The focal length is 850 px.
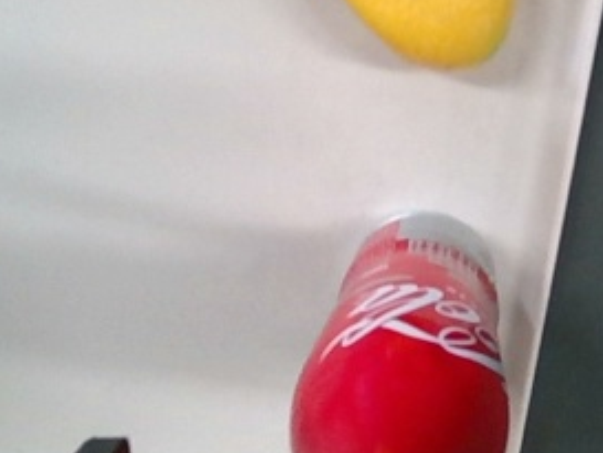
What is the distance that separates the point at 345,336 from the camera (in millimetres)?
197

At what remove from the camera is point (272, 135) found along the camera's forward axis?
0.987 ft

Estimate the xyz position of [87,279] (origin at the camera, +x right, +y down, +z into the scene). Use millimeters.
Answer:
(-76, 19, 325)

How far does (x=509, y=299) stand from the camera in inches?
11.83

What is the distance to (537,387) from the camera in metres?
0.309

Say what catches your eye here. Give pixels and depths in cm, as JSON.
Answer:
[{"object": "tray", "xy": [43, 118], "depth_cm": 31.3}, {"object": "coke bottle", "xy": [400, 425], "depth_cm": 17.0}]

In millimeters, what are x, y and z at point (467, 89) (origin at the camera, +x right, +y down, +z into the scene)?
(57, -47, 286)

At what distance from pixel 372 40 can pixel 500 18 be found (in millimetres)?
57

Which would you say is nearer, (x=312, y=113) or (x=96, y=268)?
(x=312, y=113)

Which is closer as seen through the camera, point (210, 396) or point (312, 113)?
point (312, 113)

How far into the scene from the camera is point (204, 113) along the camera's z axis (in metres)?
0.303

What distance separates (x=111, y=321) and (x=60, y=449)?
2.22 inches

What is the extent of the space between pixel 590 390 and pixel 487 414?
14.2 centimetres

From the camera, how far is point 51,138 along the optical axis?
314 mm

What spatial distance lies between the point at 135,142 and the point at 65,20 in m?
0.048

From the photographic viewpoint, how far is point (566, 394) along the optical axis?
30.8 centimetres

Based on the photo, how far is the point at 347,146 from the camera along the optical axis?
298 millimetres
